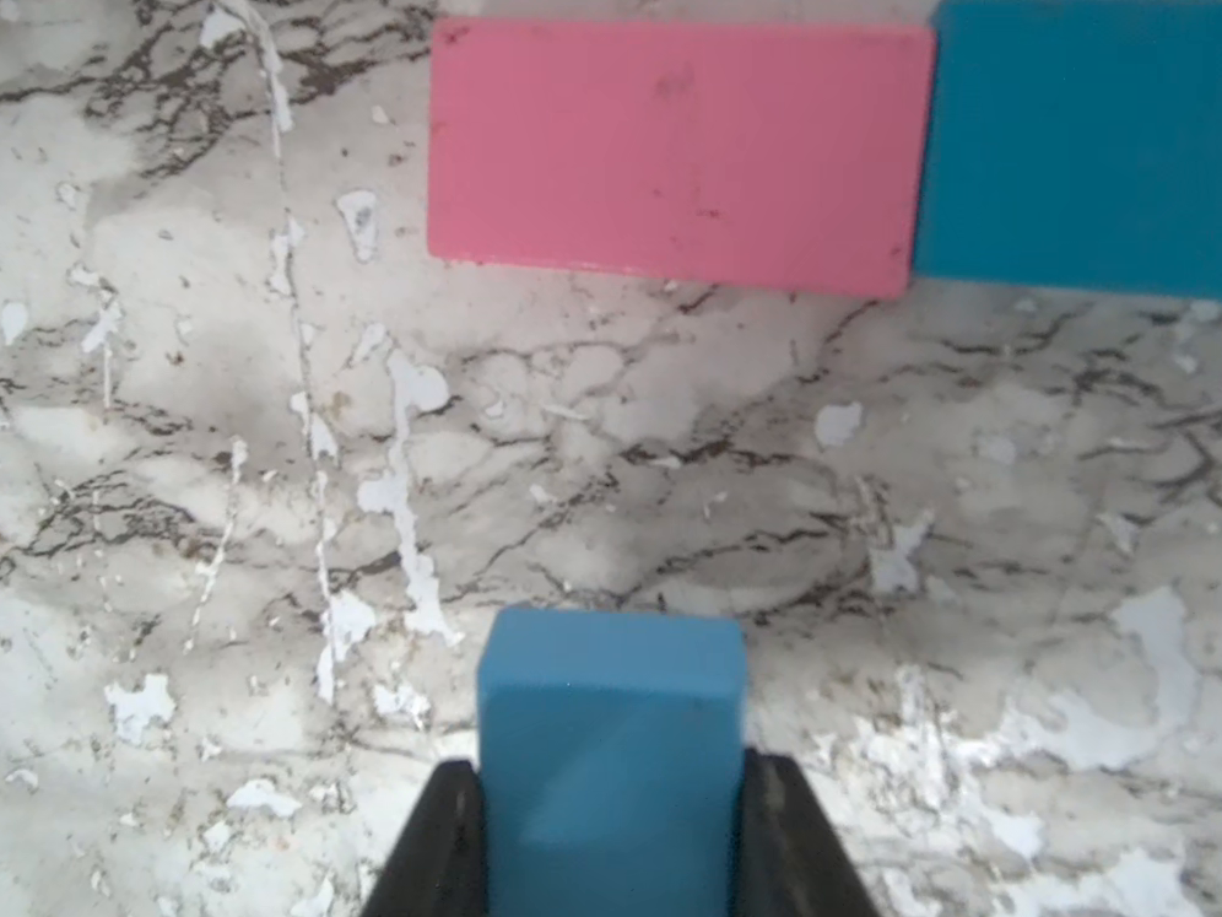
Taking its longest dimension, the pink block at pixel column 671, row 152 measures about 5.9 cm.
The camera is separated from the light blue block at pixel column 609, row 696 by 8.8 cm.
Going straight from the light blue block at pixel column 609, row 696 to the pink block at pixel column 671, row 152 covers 5.8 cm.
